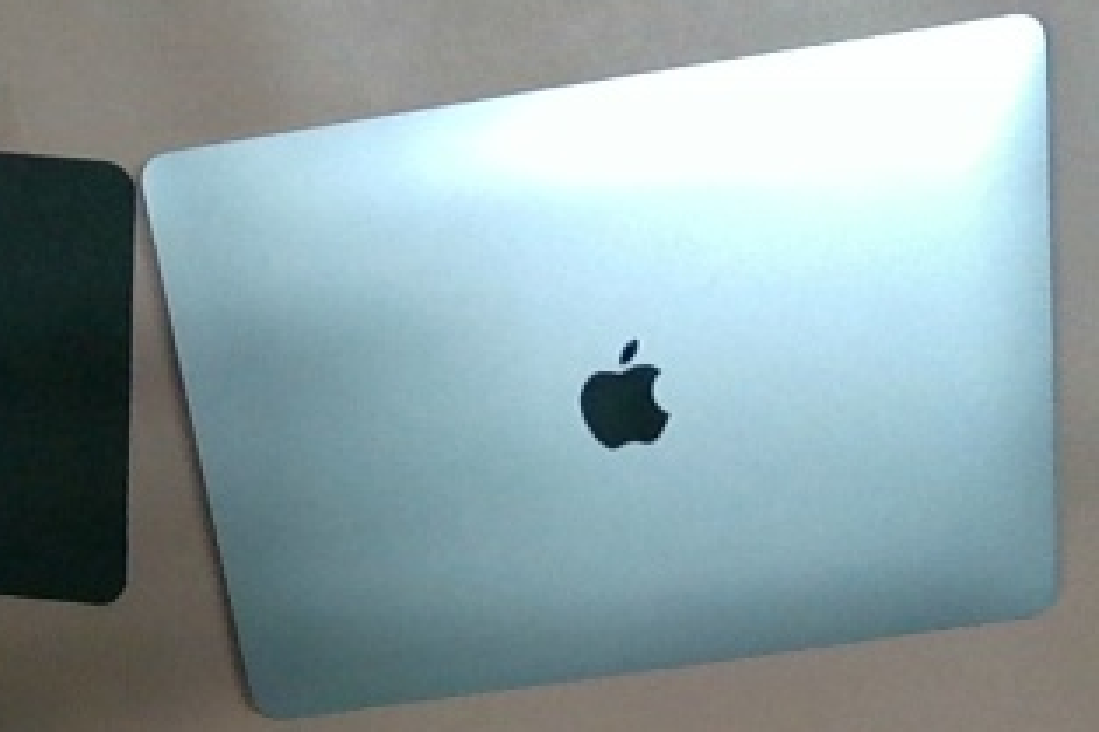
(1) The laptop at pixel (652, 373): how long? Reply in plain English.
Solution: Probably 30.3 centimeters.
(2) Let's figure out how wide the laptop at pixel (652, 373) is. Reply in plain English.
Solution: 21.0 centimeters, roughly.
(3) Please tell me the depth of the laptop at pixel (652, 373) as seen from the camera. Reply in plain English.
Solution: Approximately 47.7 centimeters.
